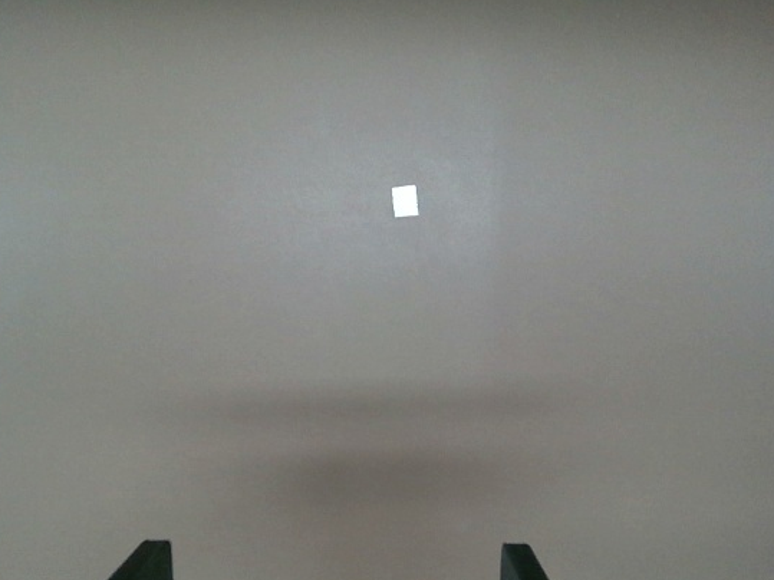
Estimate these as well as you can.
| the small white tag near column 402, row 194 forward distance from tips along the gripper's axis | 0.409 m |
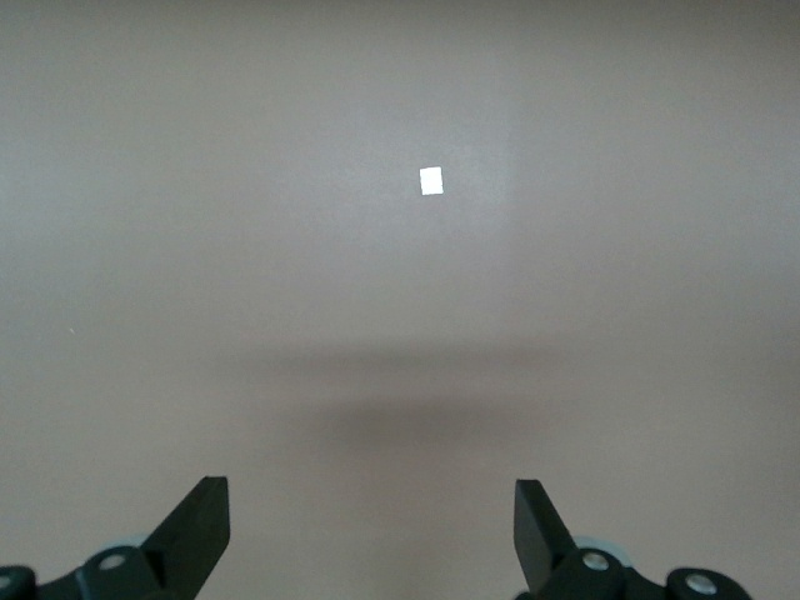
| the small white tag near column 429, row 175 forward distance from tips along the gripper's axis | 0.408 m |
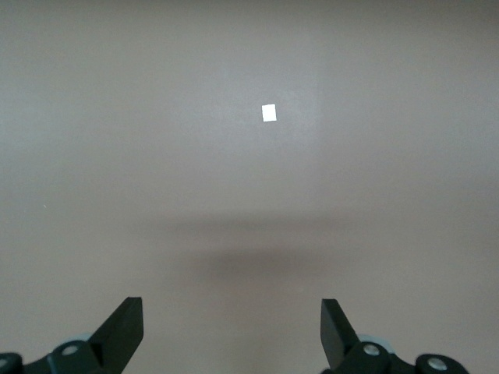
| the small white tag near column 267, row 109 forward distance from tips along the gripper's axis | 0.409 m |
